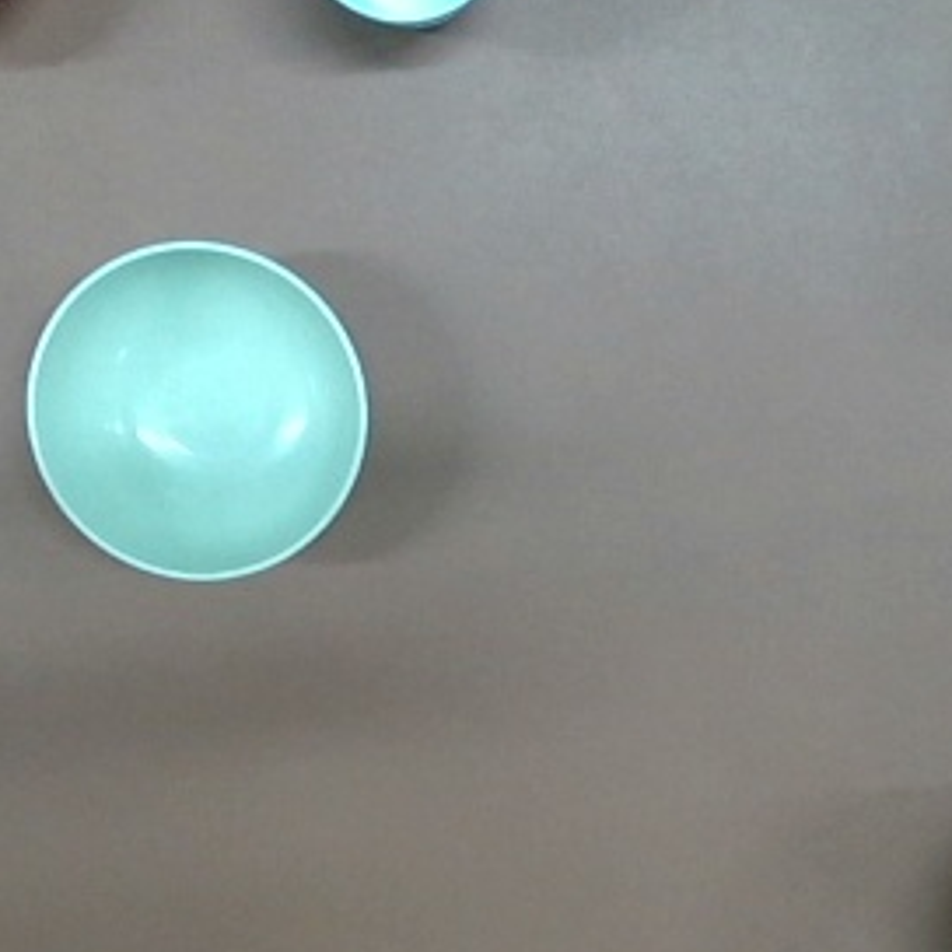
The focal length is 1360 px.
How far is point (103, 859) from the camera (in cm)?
63.2
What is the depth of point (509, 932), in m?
0.636
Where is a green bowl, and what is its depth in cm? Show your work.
Position in the image: (197, 383)
Opposite edges: (29, 411), (365, 411)
Size in pixels = 365 - 29 = 336 px
Actual size: about 13.4 cm
Depth = focal length * actual size / size in pixels = 1360 * 13.4 / 336 = 54.2 cm
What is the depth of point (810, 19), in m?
0.554
